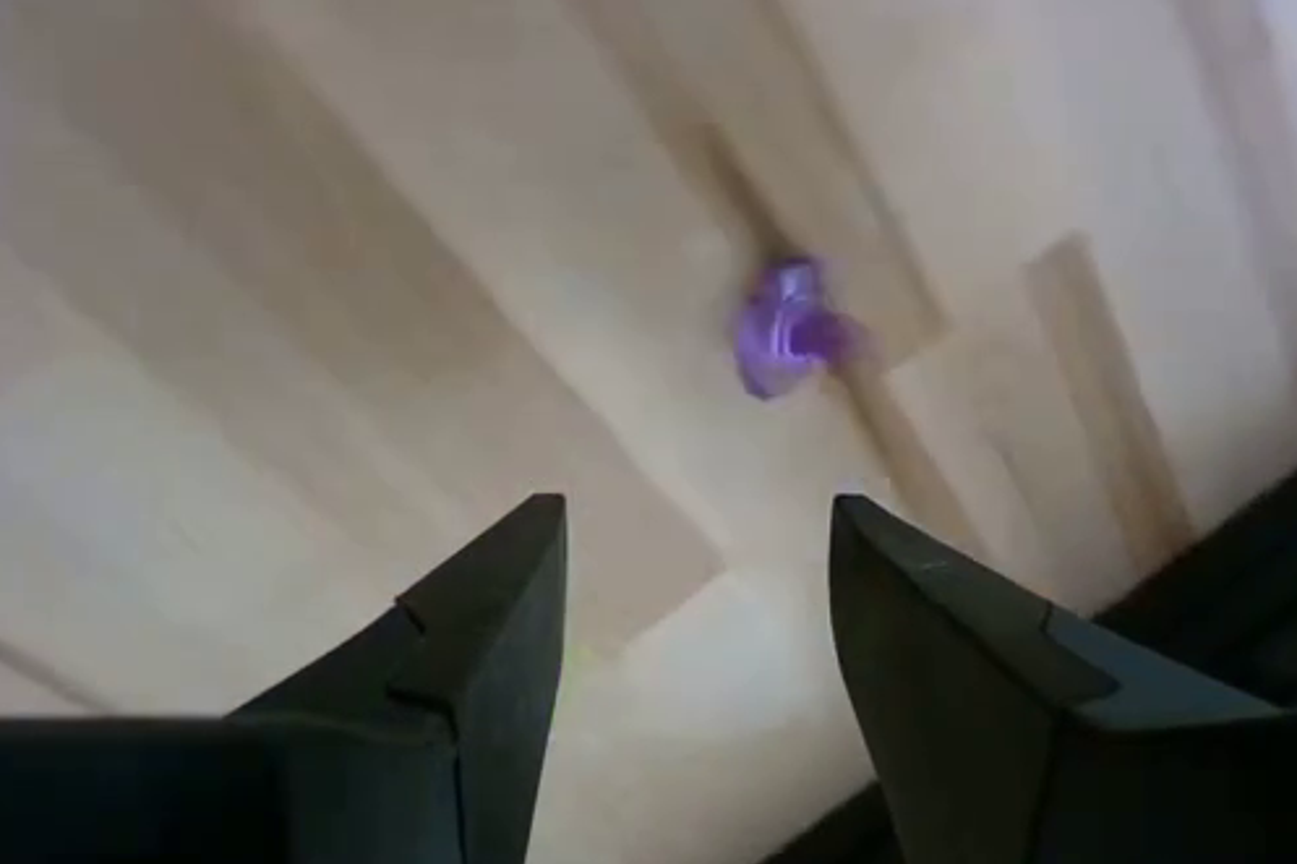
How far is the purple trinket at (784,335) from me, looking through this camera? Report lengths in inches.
The purple trinket at (784,335) sits about 5.6 in away.
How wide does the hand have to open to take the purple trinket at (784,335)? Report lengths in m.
0.018 m
